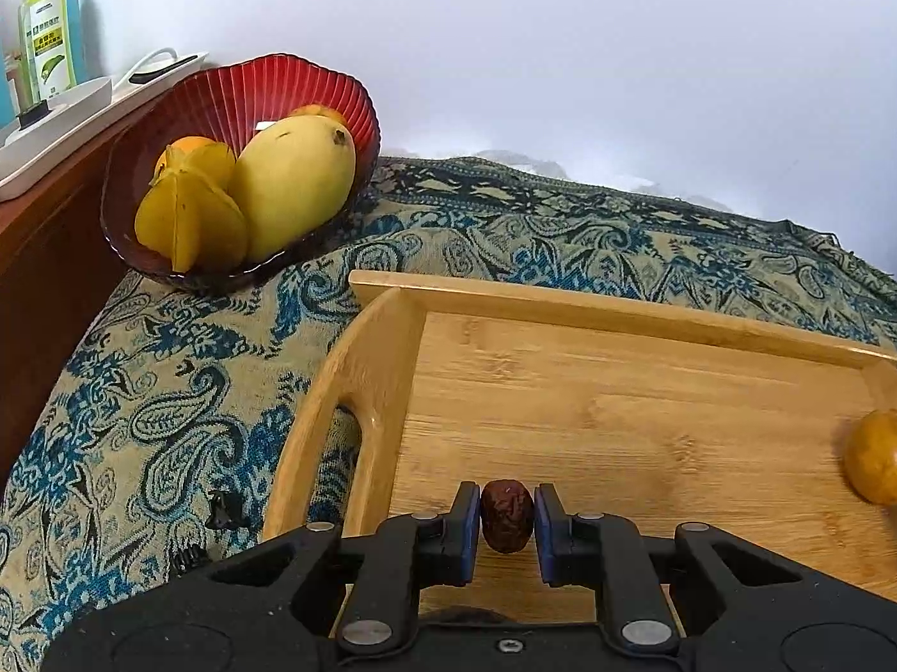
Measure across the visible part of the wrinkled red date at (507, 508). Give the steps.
Actual size: about 2.4 cm
Opposite edges: (507, 479), (507, 554)
Size in pixels = 554 - 479 = 75 px
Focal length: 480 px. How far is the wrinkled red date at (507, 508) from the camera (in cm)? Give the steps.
Distance from the camera = focal length * actual size / size in pixels = 480 * 2.4 / 75 = 15.4 cm
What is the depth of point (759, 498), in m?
0.204
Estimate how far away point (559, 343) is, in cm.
25.0
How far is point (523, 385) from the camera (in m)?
0.230
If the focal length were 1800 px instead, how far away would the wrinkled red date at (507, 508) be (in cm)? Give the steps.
Distance from the camera = focal length * actual size / size in pixels = 1800 * 2.4 / 75 = 57.6 cm
